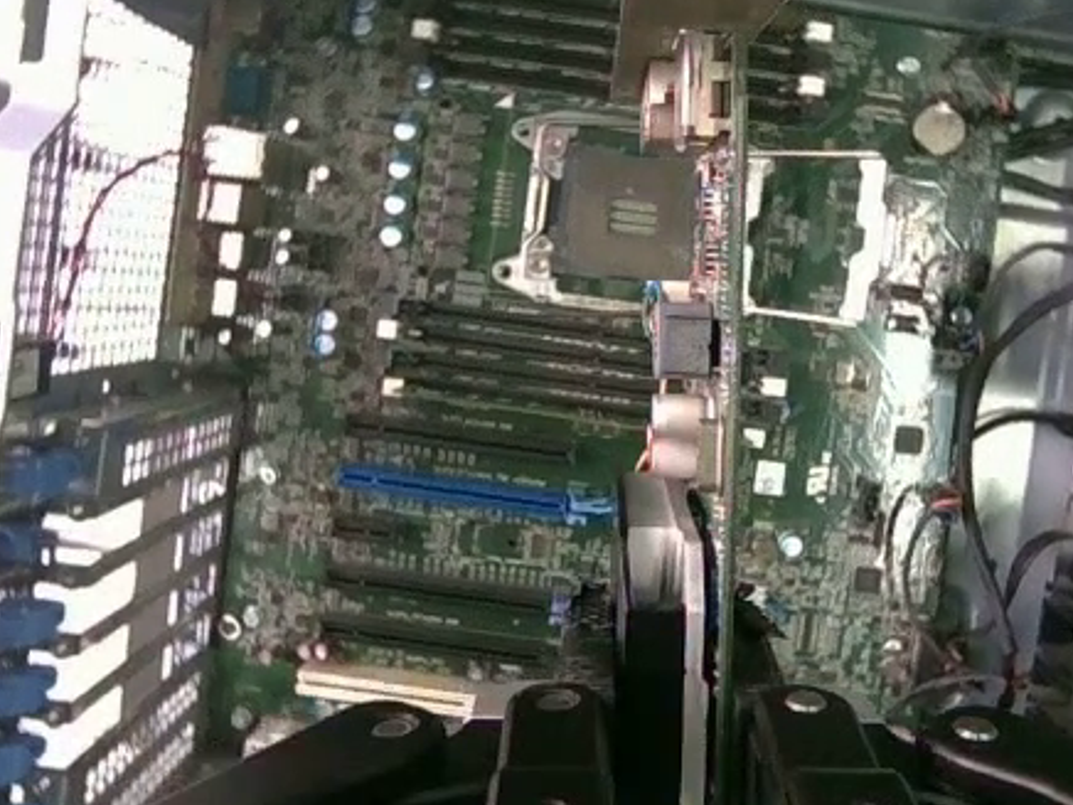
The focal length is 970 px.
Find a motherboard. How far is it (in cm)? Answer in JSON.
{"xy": [454, 247], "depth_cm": 37.9}
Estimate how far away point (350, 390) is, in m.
0.384
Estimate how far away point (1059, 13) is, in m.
0.344
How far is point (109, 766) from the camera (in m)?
0.308
